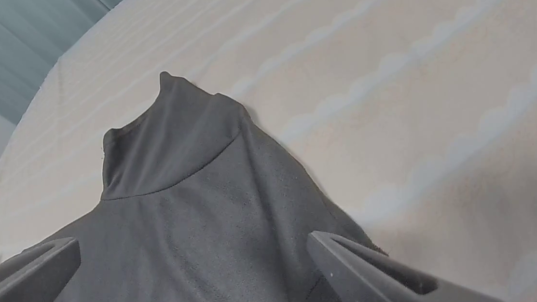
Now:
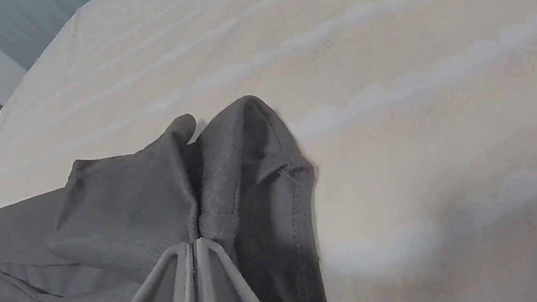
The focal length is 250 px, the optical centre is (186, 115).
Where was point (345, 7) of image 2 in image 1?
[374, 60]
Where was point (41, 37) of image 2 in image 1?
[25, 89]
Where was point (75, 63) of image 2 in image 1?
[69, 124]
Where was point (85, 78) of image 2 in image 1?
[84, 144]
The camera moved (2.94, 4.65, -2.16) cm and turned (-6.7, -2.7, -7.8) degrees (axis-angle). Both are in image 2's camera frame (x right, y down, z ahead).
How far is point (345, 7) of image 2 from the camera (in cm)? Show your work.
Same point in image 1: (374, 60)
Lens distortion: too large to triangulate
Depth by eye ≈ 17.2 cm
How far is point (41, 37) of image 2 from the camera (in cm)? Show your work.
Same point in image 1: (25, 89)
Lens distortion: too large to triangulate
Depth by eye ≈ 191.1 cm
